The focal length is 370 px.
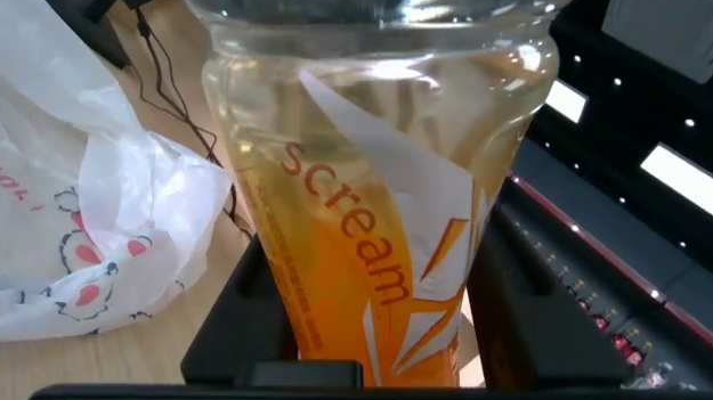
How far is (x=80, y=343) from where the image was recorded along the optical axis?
19.9 cm

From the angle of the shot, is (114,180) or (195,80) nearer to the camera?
(114,180)

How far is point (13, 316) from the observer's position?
144 millimetres

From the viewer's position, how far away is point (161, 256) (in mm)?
228

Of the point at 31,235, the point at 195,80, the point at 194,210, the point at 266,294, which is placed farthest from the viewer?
the point at 195,80

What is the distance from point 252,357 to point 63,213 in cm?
27.0

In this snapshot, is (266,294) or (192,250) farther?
(192,250)

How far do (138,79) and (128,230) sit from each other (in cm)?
49.0

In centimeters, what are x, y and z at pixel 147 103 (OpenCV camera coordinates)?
(-33.8, -15.6, 59.6)

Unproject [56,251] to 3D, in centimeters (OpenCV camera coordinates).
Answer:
(-18.8, 3.2, 22.9)

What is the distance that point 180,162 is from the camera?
0.328 meters

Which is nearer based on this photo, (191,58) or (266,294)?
(266,294)

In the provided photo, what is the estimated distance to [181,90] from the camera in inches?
29.10

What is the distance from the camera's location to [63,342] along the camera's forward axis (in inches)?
7.55

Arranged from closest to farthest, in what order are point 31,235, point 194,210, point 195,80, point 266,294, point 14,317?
1. point 266,294
2. point 14,317
3. point 31,235
4. point 194,210
5. point 195,80

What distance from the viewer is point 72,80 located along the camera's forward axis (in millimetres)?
309

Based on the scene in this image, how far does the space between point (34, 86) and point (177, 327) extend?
231mm

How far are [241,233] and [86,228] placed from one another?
242mm

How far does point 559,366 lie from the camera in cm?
6.4

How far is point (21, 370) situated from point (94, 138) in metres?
0.237

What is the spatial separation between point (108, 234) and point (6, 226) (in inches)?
2.27

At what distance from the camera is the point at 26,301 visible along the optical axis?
153 millimetres

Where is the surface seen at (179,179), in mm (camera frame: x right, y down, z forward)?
(-150, -17, 314)
